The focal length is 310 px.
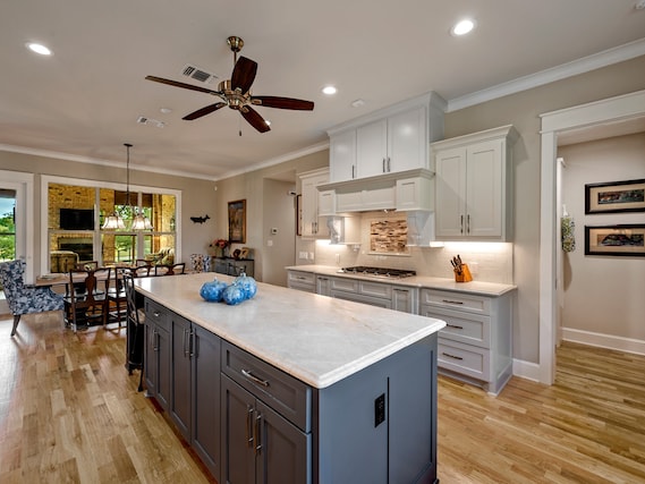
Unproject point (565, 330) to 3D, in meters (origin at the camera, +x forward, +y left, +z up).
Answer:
(4.12, -3.15, -1.15)

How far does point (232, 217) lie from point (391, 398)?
249 inches

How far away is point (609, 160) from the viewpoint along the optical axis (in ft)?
12.5

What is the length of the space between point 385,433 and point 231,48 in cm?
276

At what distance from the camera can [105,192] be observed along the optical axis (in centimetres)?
626

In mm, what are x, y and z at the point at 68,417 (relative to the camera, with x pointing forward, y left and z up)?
(2330, 1919, -1326)

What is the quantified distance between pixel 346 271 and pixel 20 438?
10.5 ft

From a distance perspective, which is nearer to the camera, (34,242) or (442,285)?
(442,285)

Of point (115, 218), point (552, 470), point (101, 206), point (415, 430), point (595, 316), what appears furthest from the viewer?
point (101, 206)

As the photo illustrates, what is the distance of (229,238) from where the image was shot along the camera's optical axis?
7.25m

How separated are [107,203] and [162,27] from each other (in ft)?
17.2

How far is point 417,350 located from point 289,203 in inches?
215

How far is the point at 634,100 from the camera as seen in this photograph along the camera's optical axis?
99.0 inches

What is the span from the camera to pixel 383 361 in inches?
52.7

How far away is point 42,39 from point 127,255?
5.06m

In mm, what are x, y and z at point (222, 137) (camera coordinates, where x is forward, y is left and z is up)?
(4713, 1514, 1582)

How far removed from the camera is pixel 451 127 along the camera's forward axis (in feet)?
11.6

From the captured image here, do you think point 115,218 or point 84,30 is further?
point 115,218

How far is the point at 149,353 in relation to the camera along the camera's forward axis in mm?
2512

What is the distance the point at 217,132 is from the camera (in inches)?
176

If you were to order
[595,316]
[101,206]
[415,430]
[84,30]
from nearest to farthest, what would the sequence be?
[415,430] < [84,30] < [595,316] < [101,206]

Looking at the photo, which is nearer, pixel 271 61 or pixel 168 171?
pixel 271 61

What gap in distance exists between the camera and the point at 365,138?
12.7ft
